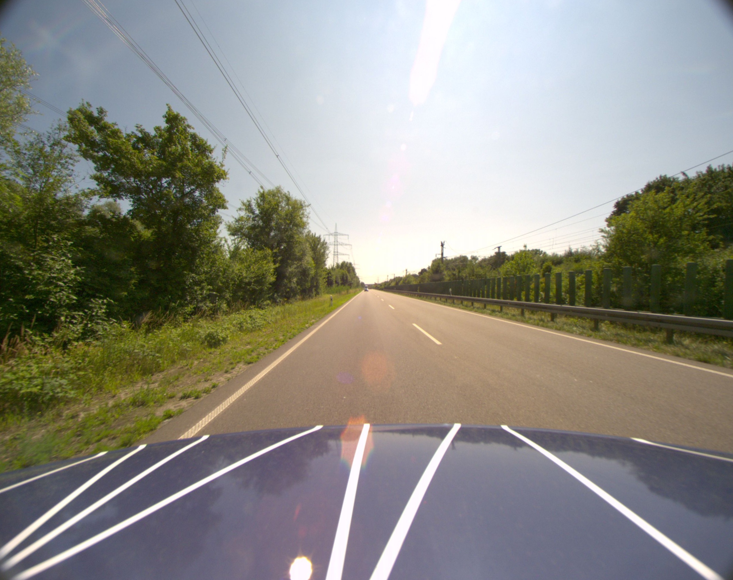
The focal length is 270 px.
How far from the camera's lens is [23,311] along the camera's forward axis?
5.88 m

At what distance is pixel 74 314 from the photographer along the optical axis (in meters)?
6.96

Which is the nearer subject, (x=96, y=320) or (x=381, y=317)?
(x=96, y=320)

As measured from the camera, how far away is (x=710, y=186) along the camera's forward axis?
113ft

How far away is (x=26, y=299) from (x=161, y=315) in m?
4.19

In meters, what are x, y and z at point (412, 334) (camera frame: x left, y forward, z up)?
(-1.58, 9.20, -1.53)

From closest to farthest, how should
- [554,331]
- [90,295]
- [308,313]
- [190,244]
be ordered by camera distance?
[90,295]
[554,331]
[190,244]
[308,313]

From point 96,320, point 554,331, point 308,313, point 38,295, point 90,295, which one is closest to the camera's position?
point 38,295

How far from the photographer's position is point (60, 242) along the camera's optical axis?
806 centimetres

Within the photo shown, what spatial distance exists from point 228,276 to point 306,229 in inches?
580

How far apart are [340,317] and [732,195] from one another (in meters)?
46.0

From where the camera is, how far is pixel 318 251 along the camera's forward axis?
34.4 metres

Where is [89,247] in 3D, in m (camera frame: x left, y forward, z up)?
(8.83, 8.60, 1.34)

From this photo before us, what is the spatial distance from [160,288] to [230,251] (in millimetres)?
5492

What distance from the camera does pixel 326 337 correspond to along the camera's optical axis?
9.14 meters

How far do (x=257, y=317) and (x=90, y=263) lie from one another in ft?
18.2

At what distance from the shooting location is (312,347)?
25.3 feet

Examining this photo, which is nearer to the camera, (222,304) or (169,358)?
(169,358)

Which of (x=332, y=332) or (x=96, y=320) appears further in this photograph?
(x=332, y=332)

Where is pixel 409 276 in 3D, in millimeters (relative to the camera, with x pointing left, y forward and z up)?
(-11005, 68542, 3447)

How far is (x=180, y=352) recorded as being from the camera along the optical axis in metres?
6.38

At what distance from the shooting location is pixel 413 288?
42.1 metres

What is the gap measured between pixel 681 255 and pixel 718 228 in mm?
36944
